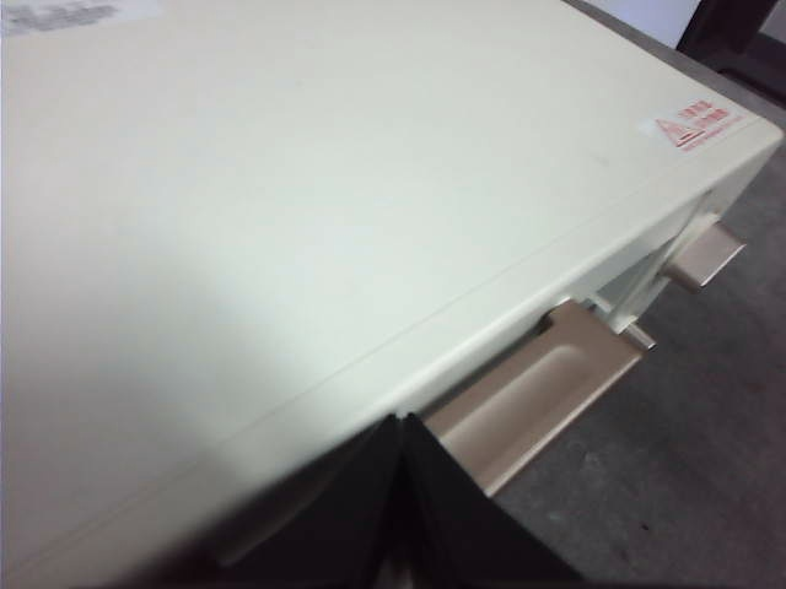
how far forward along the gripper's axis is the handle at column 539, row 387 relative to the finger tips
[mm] 24
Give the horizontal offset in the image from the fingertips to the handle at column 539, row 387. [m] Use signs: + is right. 0.035
